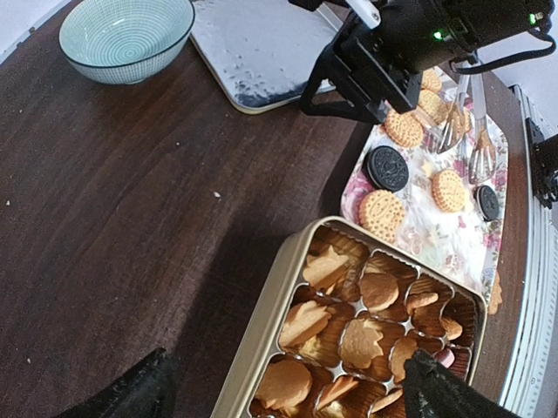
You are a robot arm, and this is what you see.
Question: How far into the scene is pixel (432, 138), counting from the camera? No need to be exact. Tell me briefly.
Answer: 31 cm.

Question: Compute the depth of pixel (381, 301) in camera coordinates. No need to be exact. Answer in a sentence.
Answer: It's about 20 cm away.

Question: Which one is farther, camera-wise: pixel (496, 267) or pixel (91, 54)? Answer in a sentence.
Answer: Pixel (496, 267) is further away.

